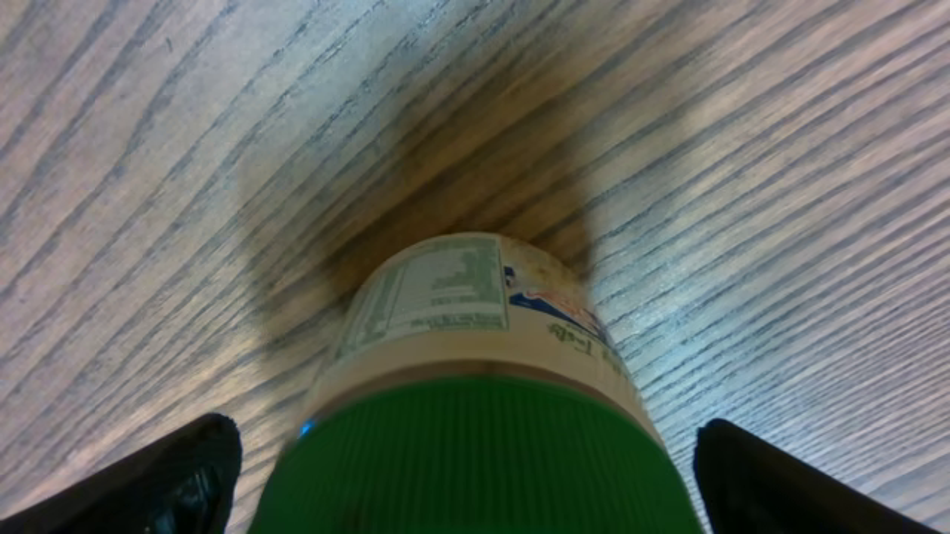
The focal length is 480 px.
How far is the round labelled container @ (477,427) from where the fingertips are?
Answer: approximately 3 centimetres
